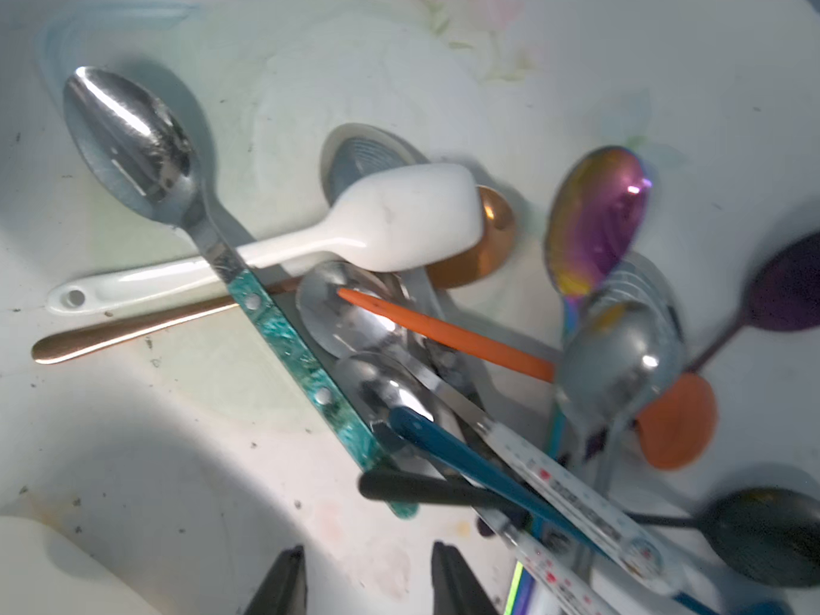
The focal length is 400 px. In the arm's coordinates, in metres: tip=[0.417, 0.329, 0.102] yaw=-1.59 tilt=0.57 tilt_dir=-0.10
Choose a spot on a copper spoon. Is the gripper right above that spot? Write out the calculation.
Copper spoon: pixel (126, 335)
Where the gripper would land: (345, 471)
Gap right in the image ≈ -0.099 m
Gap up in the image ≈ 0.055 m
Image right, in the arm's axes = (cos(yaw), sin(yaw)) = (cos(-1.59), sin(-1.59)) = (-0.019, -1.000)
Image up, in the arm's axes = (-sin(yaw), cos(yaw)) = (1.000, -0.019)
Move = gap right * image right + gap up * image up = -0.099 * (-0.019, -1.000) + 0.055 * (1.000, -0.019) = (0.057, 0.098) m
Goal = tip + move = (0.417, 0.329) + (0.057, 0.098) = (0.474, 0.427) m
Length of the move = sqrt(0.057^2 + 0.098^2) = 0.113 m
Lined up (within 0.02 m)? 0.113 >= 0.02, so no
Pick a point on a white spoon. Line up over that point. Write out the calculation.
White spoon: pixel (401, 217)
Where the gripper would land: (345, 471)
Gap right in the image ≈ 0.021 m
Gap up in the image ≈ 0.099 m
Image right, in the arm's axes = (cos(yaw), sin(yaw)) = (cos(-1.59), sin(-1.59)) = (-0.019, -1.000)
Image up, in the arm's axes = (-sin(yaw), cos(yaw)) = (1.000, -0.019)
Move = gap right * image right + gap up * image up = 0.021 * (-0.019, -1.000) + 0.099 * (1.000, -0.019) = (0.099, -0.023) m
Goal = tip + move = (0.417, 0.329) + (0.099, -0.023) = (0.516, 0.306) m
Length of the move = sqrt(0.099^2 + (-0.023)^2) = 0.102 m
Lined up already (within 0.02 m)? 0.102 >= 0.02, so no
